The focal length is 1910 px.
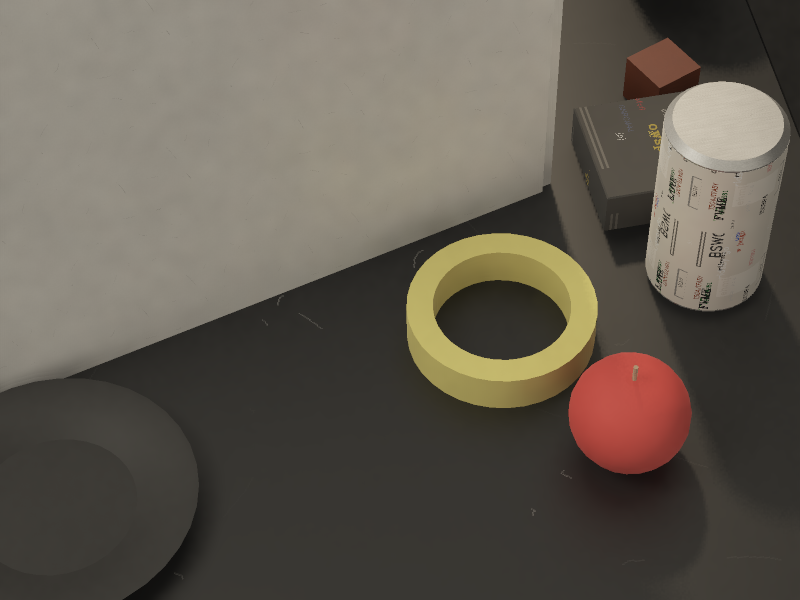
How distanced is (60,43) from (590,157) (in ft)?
1.177

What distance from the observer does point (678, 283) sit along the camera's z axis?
105.7 centimetres

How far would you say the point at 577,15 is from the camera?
122.9 cm

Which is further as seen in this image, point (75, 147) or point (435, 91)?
point (435, 91)

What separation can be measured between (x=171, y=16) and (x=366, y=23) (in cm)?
11.1

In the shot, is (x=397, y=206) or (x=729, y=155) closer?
(x=729, y=155)

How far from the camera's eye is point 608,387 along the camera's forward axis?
0.969 metres

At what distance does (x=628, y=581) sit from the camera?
962 millimetres

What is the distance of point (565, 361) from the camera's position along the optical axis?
102.1 cm

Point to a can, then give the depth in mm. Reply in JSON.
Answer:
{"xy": [715, 194], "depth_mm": 994}

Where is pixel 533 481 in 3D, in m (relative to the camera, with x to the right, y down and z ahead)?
(0.070, 0.095, 1.001)

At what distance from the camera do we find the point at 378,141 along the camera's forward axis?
1031mm

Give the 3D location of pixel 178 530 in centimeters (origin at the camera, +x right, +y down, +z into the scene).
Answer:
(-11.2, 11.7, 96.9)

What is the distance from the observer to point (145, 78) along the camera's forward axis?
91.8cm

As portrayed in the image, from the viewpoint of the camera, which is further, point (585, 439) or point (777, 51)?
point (777, 51)

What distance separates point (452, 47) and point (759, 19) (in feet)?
3.519

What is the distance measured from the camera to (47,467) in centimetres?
100.6

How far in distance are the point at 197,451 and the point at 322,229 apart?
0.144m
